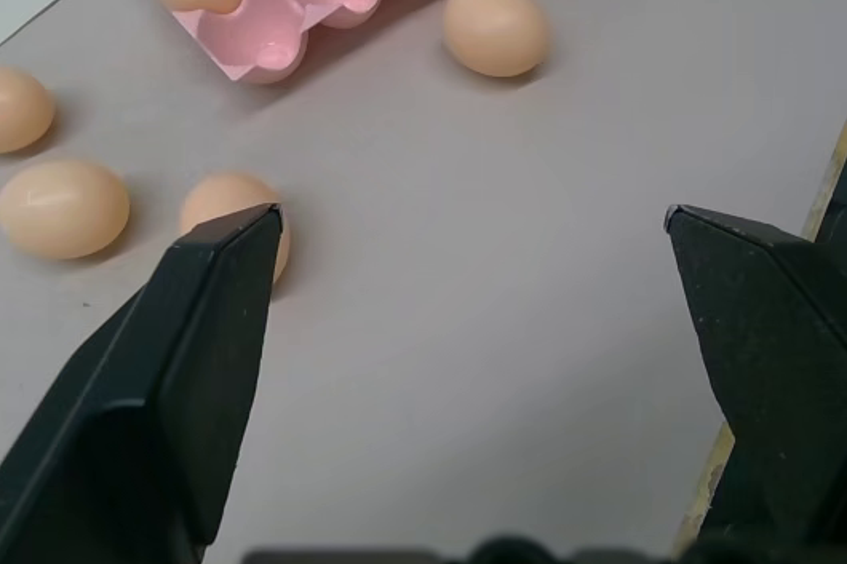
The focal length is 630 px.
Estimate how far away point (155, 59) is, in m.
0.314
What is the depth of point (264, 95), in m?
0.290
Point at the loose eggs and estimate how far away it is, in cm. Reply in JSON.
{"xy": [61, 208], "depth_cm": 23.0}
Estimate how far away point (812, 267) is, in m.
0.074
